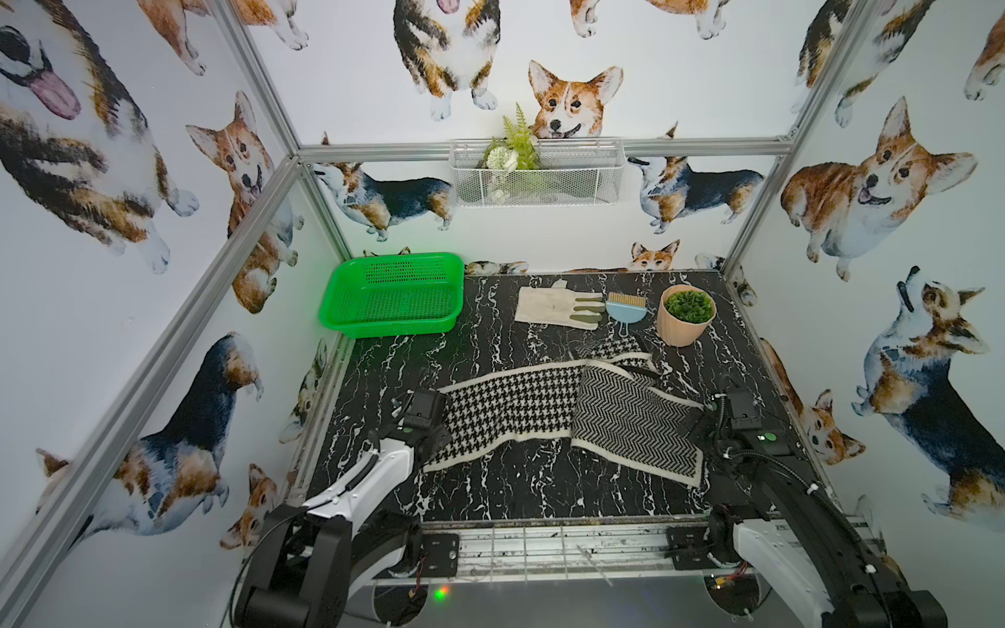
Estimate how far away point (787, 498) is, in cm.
52.8
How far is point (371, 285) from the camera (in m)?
1.208
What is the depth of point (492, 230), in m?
1.145
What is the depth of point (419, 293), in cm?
119.1
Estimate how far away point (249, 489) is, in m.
0.772
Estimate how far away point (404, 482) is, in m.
0.602
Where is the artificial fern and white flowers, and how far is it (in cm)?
(514, 154), 83.3 cm
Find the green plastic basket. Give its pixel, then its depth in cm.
(363, 295), 118.5 cm
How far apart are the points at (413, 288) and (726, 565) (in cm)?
102.7
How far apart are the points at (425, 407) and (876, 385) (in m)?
0.871
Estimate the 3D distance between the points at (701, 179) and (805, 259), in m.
0.324
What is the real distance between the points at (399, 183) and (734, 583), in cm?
117.3
